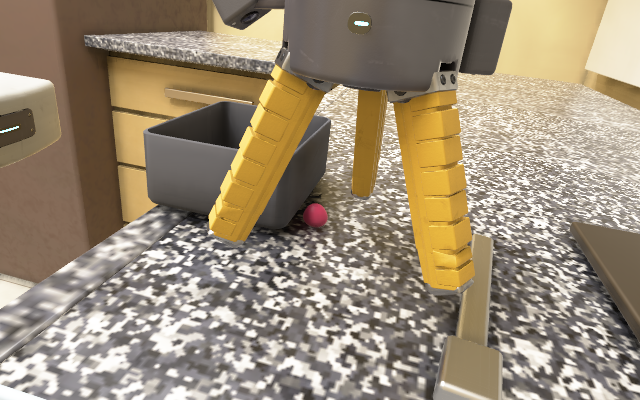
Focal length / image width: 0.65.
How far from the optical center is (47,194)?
1.412m

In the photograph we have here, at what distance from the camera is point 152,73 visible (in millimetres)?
1355

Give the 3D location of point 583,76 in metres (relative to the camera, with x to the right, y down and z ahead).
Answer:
(1.081, -0.506, 1.740)

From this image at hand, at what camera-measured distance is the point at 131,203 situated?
62.10 inches

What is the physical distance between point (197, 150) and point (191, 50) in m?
1.036

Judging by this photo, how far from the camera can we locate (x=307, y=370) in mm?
193

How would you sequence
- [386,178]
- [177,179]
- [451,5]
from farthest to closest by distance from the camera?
1. [386,178]
2. [177,179]
3. [451,5]

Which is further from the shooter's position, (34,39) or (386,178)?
(34,39)

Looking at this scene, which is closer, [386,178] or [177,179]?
[177,179]

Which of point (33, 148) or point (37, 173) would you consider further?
point (37, 173)

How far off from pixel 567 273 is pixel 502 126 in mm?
471

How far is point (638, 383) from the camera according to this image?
20.7 centimetres

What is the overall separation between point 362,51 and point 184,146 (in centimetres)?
16.0

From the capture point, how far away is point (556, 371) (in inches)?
8.21

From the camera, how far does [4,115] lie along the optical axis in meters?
0.463

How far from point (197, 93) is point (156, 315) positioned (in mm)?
1203

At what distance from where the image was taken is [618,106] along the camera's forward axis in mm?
1070

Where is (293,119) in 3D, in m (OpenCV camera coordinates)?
(-0.013, -0.040, 0.208)

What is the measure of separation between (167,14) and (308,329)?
1.722 metres

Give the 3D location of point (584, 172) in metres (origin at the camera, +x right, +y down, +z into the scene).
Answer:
(0.324, -0.034, 0.519)

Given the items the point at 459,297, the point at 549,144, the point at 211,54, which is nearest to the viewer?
the point at 459,297

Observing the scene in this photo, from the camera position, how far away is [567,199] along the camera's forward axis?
42.8 cm

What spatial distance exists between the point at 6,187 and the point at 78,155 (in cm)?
34.0
